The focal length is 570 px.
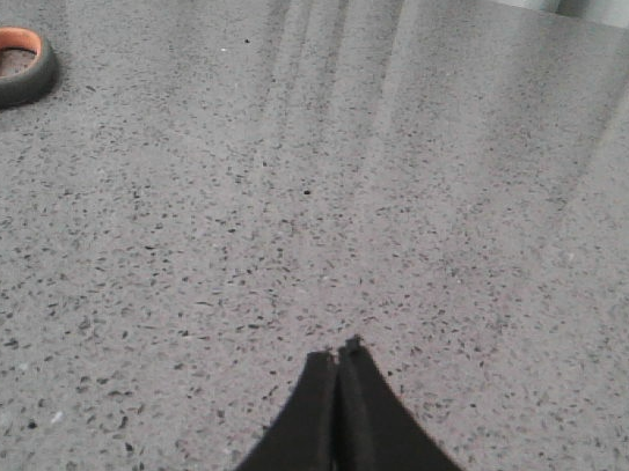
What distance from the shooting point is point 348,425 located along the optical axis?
3.48 inches

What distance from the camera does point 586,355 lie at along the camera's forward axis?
0.624 ft

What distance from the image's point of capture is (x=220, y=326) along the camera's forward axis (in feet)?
0.577

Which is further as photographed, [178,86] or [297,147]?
[178,86]

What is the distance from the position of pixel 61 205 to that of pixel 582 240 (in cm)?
21.2

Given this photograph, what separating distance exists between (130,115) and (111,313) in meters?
0.125

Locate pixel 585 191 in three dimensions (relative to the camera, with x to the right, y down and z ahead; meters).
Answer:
(0.137, -0.022, 0.282)

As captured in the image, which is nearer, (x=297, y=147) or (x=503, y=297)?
(x=503, y=297)

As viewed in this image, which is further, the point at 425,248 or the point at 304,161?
the point at 304,161

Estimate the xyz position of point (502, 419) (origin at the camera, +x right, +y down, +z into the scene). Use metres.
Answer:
(0.055, 0.054, 0.164)

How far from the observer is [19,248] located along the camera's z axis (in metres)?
0.189

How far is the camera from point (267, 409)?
156 millimetres

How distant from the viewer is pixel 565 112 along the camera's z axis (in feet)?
1.187

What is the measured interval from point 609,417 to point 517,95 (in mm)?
256

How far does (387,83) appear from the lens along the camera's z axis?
352 millimetres

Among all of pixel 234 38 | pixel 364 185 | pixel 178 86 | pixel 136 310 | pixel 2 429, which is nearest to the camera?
pixel 2 429

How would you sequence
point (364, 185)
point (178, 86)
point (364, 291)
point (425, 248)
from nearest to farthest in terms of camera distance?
point (364, 291)
point (425, 248)
point (364, 185)
point (178, 86)

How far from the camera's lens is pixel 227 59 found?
0.339 m

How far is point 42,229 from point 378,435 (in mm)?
158

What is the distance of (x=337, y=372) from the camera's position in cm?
10.1

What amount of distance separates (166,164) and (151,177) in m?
0.011

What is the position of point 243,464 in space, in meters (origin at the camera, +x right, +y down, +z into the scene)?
(-0.009, 0.030, 0.075)

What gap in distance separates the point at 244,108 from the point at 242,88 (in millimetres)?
24
